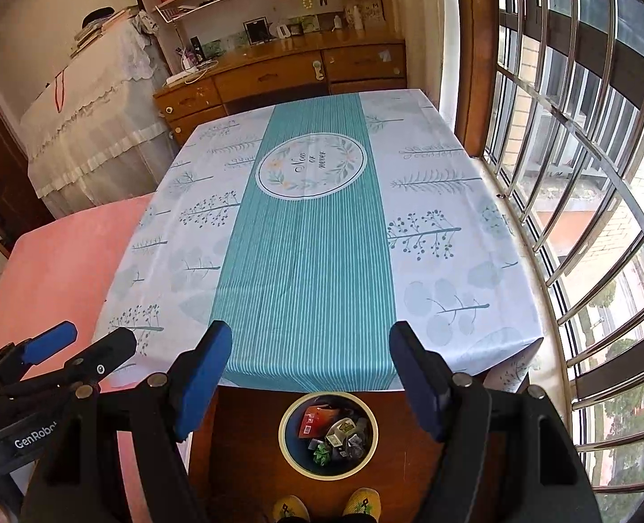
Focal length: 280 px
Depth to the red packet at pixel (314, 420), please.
The red packet at pixel (314, 420) sits about 71.5 cm away.
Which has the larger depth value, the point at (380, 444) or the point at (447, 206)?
The point at (380, 444), by depth.
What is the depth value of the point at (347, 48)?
About 87.3 cm.
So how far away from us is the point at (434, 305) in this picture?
Maybe 30.2 cm.
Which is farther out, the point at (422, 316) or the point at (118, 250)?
The point at (118, 250) is the more distant one.
